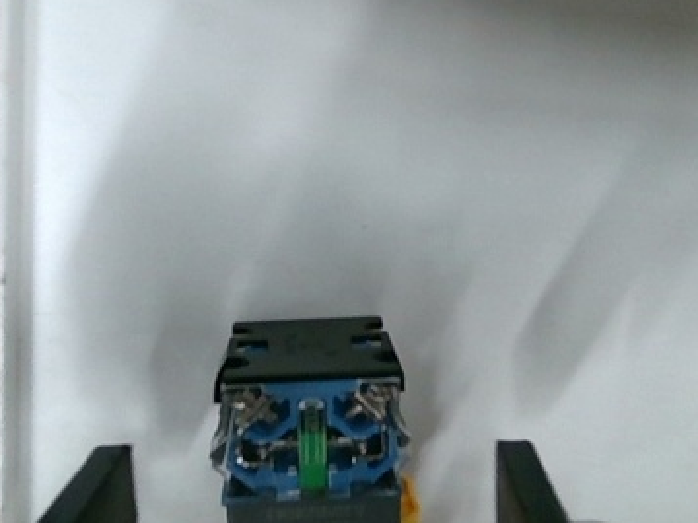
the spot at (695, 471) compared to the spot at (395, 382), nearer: The spot at (395, 382).
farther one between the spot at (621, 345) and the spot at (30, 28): The spot at (621, 345).
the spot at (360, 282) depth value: 16.3 cm.
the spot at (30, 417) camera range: 16.5 cm.
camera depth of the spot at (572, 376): 17.5 cm.
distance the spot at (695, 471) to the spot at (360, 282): 9.6 cm.
